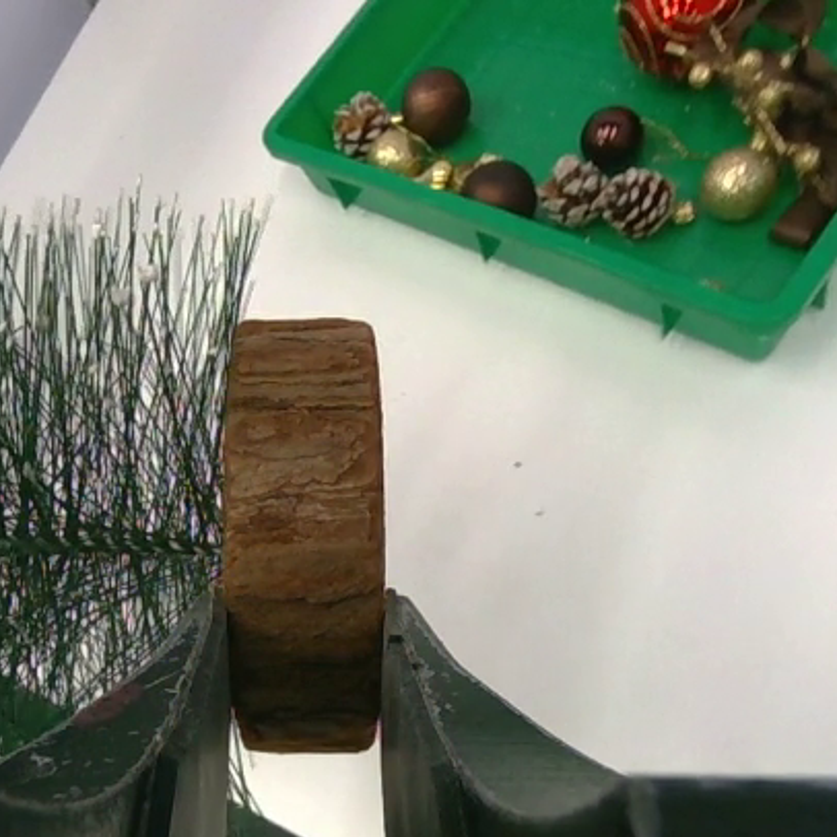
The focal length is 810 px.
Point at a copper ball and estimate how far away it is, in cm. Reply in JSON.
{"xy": [438, 97], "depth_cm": 53.1}
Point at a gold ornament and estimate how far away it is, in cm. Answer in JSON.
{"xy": [739, 184], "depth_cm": 42.5}
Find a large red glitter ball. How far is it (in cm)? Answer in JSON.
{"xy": [652, 31], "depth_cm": 45.9}
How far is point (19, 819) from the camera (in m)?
0.04
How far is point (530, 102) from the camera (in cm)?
54.7
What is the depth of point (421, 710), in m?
0.09
